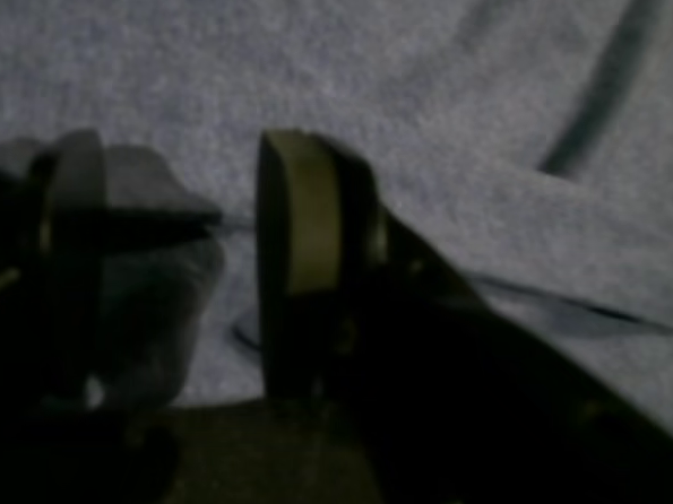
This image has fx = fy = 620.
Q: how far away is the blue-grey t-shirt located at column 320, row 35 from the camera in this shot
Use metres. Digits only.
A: 0.193
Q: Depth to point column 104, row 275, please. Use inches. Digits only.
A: 4.8
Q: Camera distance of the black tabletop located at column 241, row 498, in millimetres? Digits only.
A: 140
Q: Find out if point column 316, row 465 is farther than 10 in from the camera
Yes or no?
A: no
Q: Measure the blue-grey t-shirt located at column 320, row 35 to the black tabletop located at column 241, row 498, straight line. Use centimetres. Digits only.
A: 13.5
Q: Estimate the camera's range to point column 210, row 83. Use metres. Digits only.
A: 0.144
